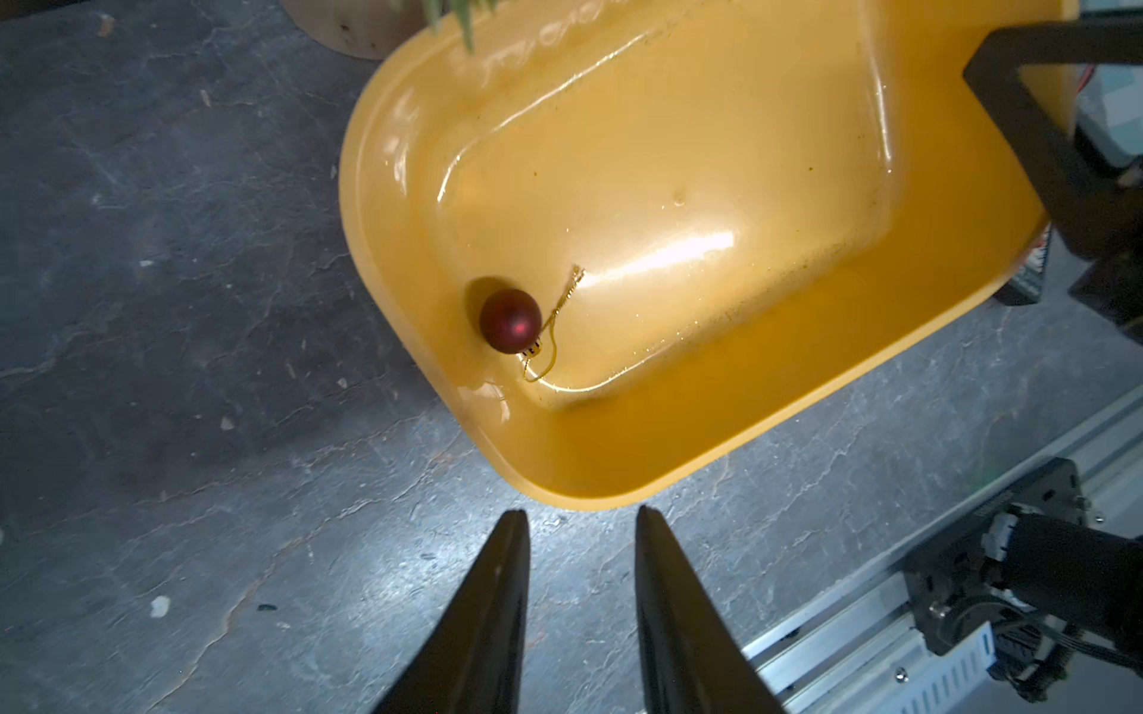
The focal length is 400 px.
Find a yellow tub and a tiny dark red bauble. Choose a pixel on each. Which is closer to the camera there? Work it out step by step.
Yellow tub: at (764, 165), depth ≈ 19.9 cm
Tiny dark red bauble: at (509, 313), depth ≈ 17.2 cm
Comparison: 17.2 < 19.9
Closer to the camera: tiny dark red bauble
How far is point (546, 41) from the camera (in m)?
0.157
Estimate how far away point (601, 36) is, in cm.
16.5
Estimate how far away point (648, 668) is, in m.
0.085
